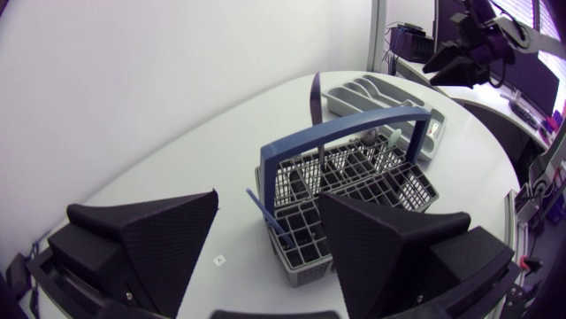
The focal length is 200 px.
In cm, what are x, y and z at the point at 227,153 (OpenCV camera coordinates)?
(-11.4, 2.2, 47.6)

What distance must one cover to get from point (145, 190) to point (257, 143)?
304mm

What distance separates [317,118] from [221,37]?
1.469 ft

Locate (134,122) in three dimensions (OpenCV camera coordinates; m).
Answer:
(-0.369, -0.058, 0.435)

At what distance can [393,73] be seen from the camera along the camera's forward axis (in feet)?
4.06

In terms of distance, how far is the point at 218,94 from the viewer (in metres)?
0.60

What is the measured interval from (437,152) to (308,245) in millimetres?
474

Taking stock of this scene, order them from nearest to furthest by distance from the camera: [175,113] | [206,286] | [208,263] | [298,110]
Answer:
[206,286] → [208,263] → [175,113] → [298,110]

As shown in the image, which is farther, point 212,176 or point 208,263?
point 212,176

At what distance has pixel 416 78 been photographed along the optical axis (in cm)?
95.8

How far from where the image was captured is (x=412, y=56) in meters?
1.00

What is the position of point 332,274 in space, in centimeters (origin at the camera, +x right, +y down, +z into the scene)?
(8.7, 19.4, 24.6)

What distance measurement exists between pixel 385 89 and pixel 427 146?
1.013 feet

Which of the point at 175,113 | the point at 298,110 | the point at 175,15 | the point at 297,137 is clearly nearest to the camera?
the point at 297,137

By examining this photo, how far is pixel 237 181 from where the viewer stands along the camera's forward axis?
408 millimetres

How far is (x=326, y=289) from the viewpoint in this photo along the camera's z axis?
229 millimetres

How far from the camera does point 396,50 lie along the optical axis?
1.10 metres

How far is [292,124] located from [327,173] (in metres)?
0.31

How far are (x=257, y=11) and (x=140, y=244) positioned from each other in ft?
2.26

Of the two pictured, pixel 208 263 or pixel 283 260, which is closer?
pixel 283 260

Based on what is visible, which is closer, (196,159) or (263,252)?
(263,252)

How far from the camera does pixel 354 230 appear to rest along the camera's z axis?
0.06 metres

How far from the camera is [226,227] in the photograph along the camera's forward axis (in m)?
0.33
